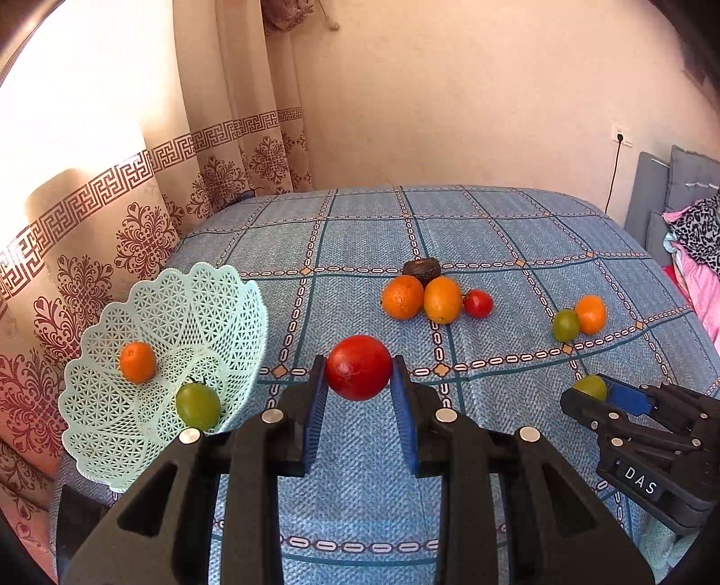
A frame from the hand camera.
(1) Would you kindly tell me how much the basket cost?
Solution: Sorry, the photo can't tell me that.
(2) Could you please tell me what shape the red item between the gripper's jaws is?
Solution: Round, like a ball.
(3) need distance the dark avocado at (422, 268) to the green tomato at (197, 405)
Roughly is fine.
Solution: Roughly 221 mm.
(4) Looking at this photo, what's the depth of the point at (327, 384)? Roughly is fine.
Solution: Roughly 114 mm.
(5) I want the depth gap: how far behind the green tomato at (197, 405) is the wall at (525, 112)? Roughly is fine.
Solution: Roughly 633 mm.
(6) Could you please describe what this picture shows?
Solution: Black gripper jaws are around a red tomato above a table with a blue patterned cloth, where there are other small fruits, a pale green openwork basket and another gripper on the right.
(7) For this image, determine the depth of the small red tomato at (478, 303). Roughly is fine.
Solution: Roughly 225 mm.
